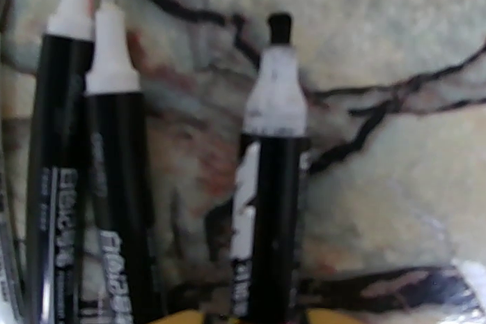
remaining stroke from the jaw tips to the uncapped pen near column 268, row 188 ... 8 millimetres
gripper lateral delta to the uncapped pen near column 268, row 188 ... 8 millimetres right
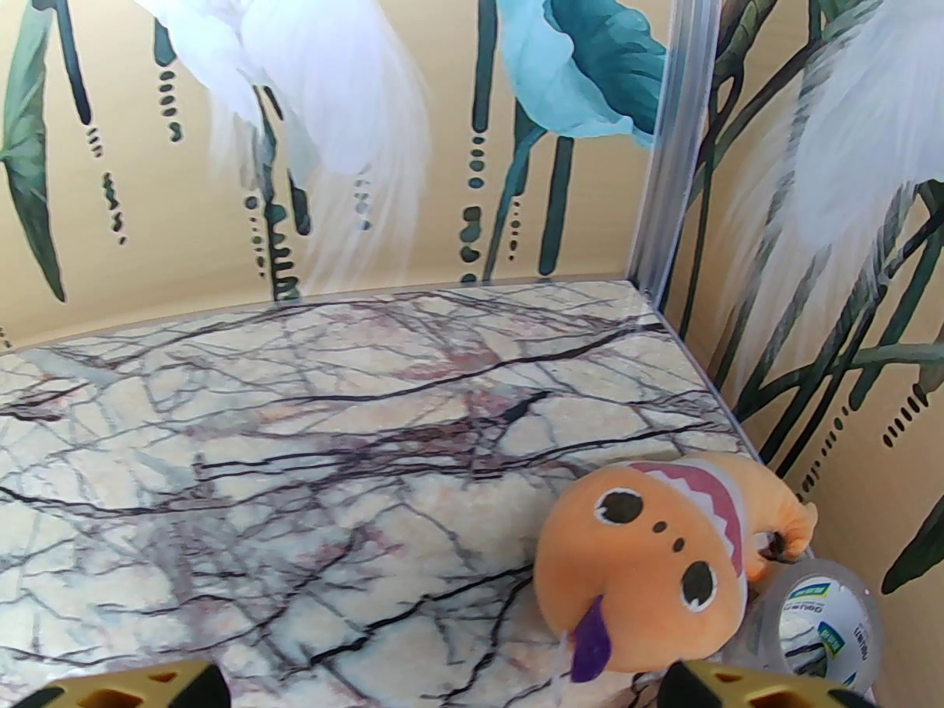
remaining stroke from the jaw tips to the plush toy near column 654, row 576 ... 91 millimetres
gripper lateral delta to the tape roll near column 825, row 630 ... 246 millimetres right
